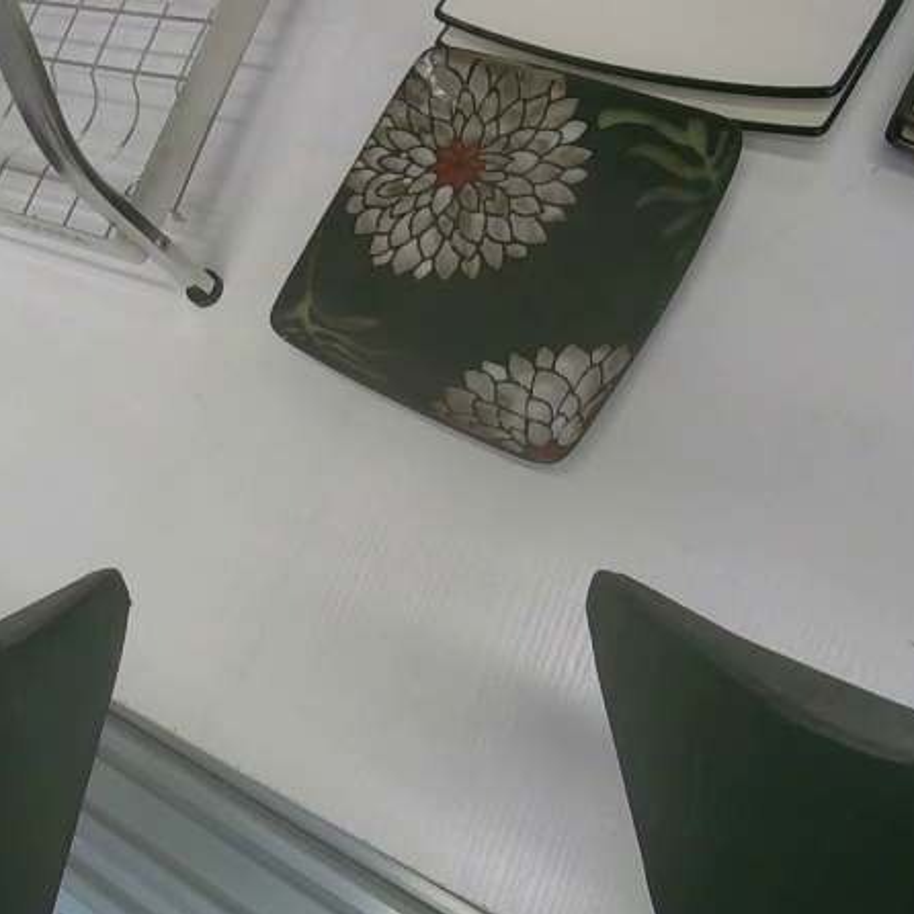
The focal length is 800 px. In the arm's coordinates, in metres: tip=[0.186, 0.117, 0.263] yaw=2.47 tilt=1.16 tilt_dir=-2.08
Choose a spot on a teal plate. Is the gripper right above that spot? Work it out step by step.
Teal plate: pixel (503, 246)
Spot straight below the gripper: (542, 664)
Offset right in the image ≈ -0.007 m
Offset up in the image ≈ 0.217 m
Image right, in the arm's axes = (cos(yaw), sin(yaw)) = (cos(2.47), sin(2.47)) = (-0.783, 0.622)
Image up, in the arm's axes = (-sin(yaw), cos(yaw)) = (-0.622, -0.783)
Move = offset right × image right + offset up × image up = -0.007 × (-0.783, 0.622) + 0.217 × (-0.622, -0.783) = (-0.129, -0.174) m
New position = tip + move = (0.186, 0.117) + (-0.129, -0.174) = (0.057, -0.057) m
Length of the move = √((-0.129)² + (-0.174)²) = 0.217 m
Lined up (within 0.02 m)? 0.217 ≥ 0.02, so no
